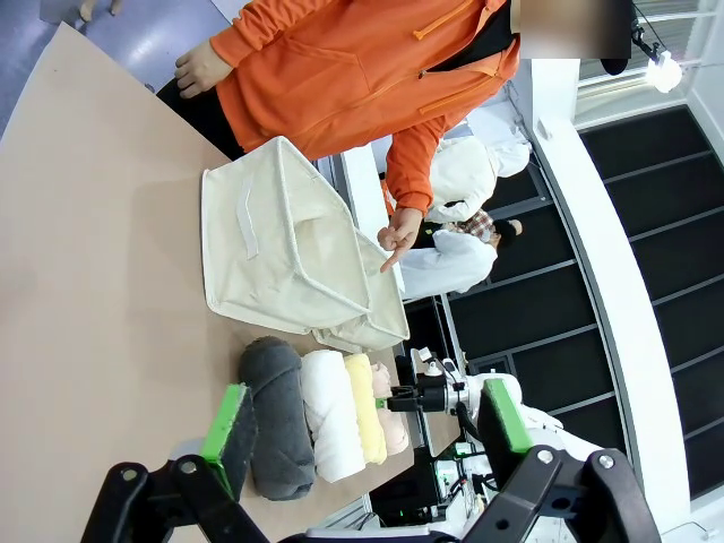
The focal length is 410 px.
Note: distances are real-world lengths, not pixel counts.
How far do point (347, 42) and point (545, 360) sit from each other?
13.541 feet

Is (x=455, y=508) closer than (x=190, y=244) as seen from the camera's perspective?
No

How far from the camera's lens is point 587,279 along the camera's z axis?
3927mm

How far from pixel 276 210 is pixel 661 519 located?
14.656ft

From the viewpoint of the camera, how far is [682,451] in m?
2.816

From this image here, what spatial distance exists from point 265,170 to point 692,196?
485.0 cm

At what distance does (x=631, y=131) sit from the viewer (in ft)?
12.887

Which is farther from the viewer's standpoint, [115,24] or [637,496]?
[115,24]

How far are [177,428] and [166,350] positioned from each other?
0.084 m

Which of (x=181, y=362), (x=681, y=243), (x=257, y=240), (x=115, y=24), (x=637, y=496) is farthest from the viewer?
(x=681, y=243)

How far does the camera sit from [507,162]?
2.318 m

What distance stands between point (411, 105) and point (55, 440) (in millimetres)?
729

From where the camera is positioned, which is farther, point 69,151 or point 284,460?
point 284,460

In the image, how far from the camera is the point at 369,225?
150.2 centimetres

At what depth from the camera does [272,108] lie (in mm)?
660

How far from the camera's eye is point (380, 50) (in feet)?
1.995

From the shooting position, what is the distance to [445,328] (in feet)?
14.756

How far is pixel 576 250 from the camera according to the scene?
13.301 feet

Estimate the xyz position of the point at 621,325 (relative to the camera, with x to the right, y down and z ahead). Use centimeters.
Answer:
(259.5, 47.0, 349.8)

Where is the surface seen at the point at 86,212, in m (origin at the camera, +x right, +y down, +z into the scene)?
(-0.271, -0.065, 0.340)

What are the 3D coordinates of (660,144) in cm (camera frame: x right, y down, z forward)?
(351.3, -157.0, 372.5)

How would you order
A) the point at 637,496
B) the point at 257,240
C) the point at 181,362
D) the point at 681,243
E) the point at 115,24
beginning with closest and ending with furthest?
1. the point at 637,496
2. the point at 181,362
3. the point at 257,240
4. the point at 115,24
5. the point at 681,243

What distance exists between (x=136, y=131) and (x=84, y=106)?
0.289ft
